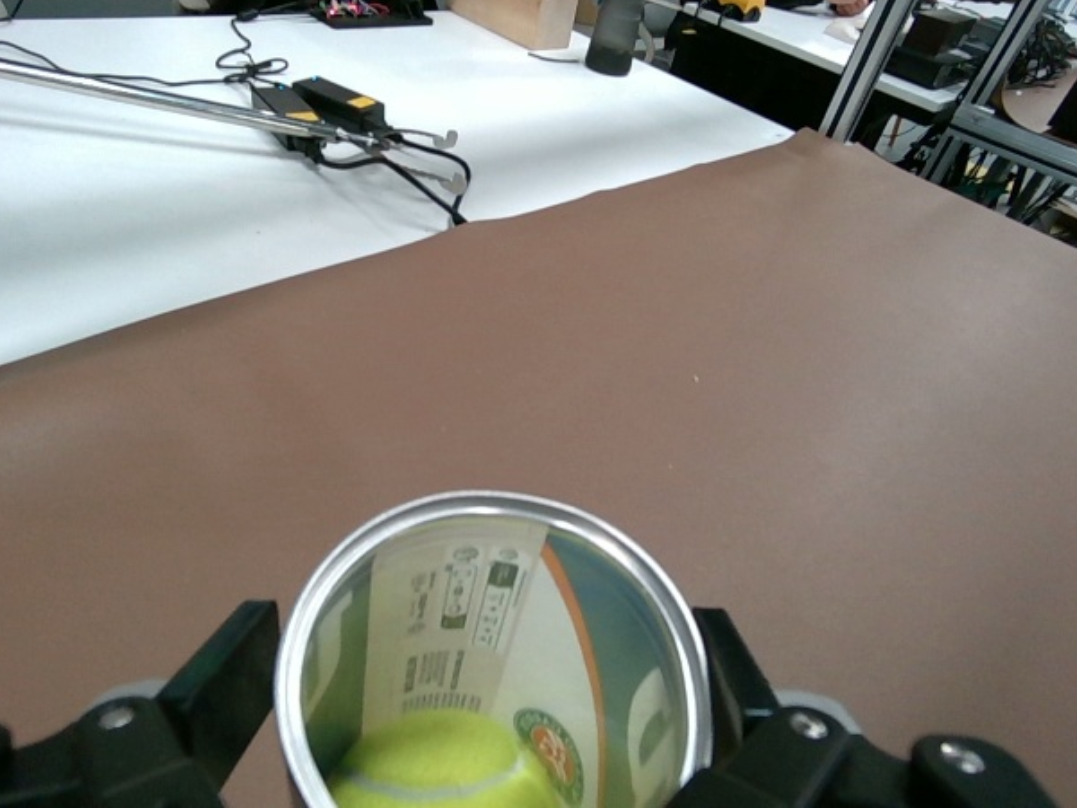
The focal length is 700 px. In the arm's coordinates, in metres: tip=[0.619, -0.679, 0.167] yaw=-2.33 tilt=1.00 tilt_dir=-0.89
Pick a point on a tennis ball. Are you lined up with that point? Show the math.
Tennis ball: pixel (442, 758)
Spot straight below the gripper: (471, 701)
Error right in the picture ≈ -0.005 m
Error up in the picture ≈ -0.009 m
Picture right, in the arm's axes = (cos(yaw), sin(yaw)) = (cos(-2.33), sin(-2.33)) = (-0.688, -0.725)
Picture up, in the arm's axes = (-sin(yaw), cos(yaw)) = (0.725, -0.688)
Move = error right × picture right + error up × picture up = -0.005 × (-0.688, -0.725) + (-0.009) × (0.725, -0.688) = (-0.003, 0.010) m
Goal = tip + move = (0.619, -0.679) + (-0.003, 0.010) = (0.616, -0.669) m
Length of the move = √((-0.003)² + 0.010²) = 0.010 m
Lined up (within 0.02 m)? 0.010 < 0.02, so yes
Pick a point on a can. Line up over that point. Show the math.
Can: pixel (510, 609)
Spot straight below the gripper: (471, 701)
Error right in the picture ≈ 0.005 m
Error up in the picture ≈ 0.008 m
Picture right, in the arm's axes = (cos(yaw), sin(yaw)) = (cos(-2.33), sin(-2.33)) = (-0.688, -0.725)
Picture up, in the arm's axes = (-sin(yaw), cos(yaw)) = (0.725, -0.688)
Move = error right × picture right + error up × picture up = 0.005 × (-0.688, -0.725) + 0.008 × (0.725, -0.688) = (0.002, -0.009) m
Goal = tip + move = (0.619, -0.679) + (0.002, -0.009) = (0.621, -0.688) m
Length of the move = √(0.002² + (-0.009)²) = 0.009 m
Lined up before moving (within 0.02 m)? 0.009 < 0.02, so yes
